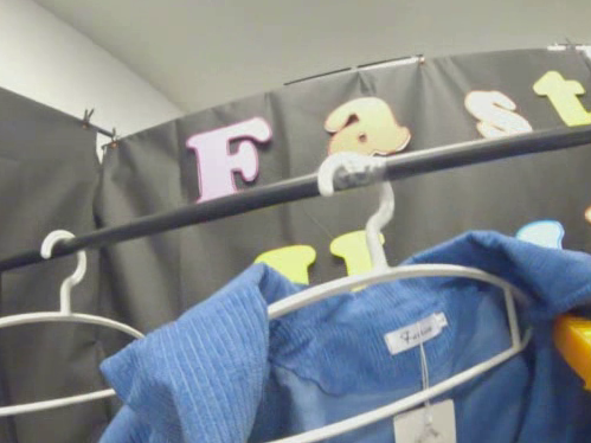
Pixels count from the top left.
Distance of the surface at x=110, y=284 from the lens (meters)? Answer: About 0.968 meters.
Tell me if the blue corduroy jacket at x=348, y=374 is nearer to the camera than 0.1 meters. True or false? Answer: False.
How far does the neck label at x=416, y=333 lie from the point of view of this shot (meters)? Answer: About 0.236 meters.
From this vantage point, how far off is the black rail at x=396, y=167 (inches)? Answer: About 10.2 inches.
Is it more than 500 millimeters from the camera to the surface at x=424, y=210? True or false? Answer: True.
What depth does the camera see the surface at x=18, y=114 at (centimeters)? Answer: About 95.5 centimeters.
